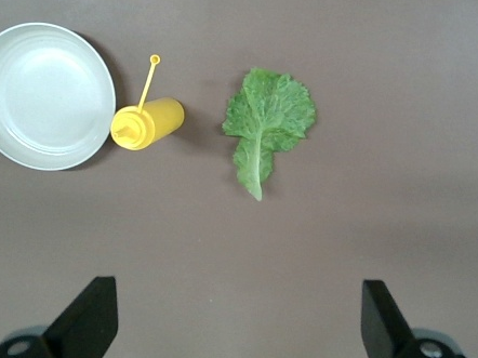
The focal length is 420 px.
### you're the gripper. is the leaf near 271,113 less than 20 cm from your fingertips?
no

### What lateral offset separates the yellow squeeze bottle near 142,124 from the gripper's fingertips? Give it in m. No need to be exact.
left 0.12 m

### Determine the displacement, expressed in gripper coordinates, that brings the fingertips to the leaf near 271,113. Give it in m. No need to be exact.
right 0.02 m, up 0.05 m and forward 0.40 m

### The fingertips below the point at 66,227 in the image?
yes

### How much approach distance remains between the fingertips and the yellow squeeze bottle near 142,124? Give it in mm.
278 mm

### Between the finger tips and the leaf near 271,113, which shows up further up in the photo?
the leaf near 271,113

